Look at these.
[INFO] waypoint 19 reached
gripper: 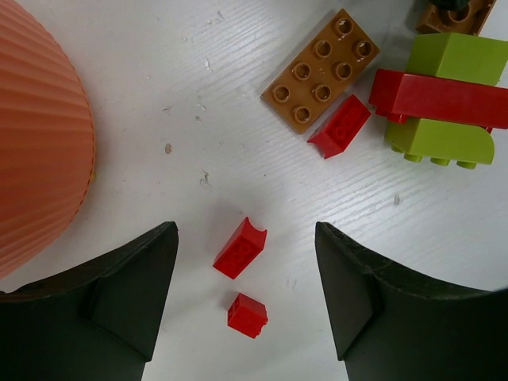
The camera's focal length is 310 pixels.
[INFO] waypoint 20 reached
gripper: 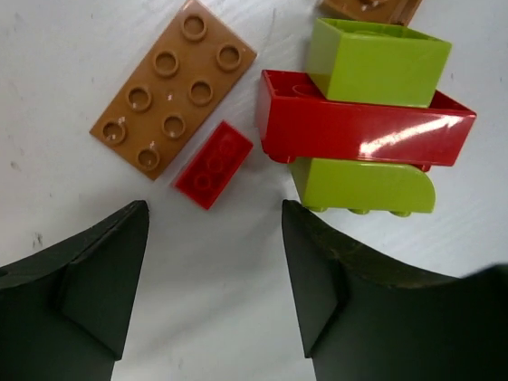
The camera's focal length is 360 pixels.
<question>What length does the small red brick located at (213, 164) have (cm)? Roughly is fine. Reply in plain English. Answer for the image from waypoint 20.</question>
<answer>Taking its longest dimension, the small red brick located at (213, 164) measures about 3 cm.</answer>
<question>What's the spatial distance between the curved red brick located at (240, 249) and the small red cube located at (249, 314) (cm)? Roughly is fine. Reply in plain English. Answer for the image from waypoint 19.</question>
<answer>The straight-line distance between the curved red brick located at (240, 249) and the small red cube located at (249, 314) is 4 cm.</answer>
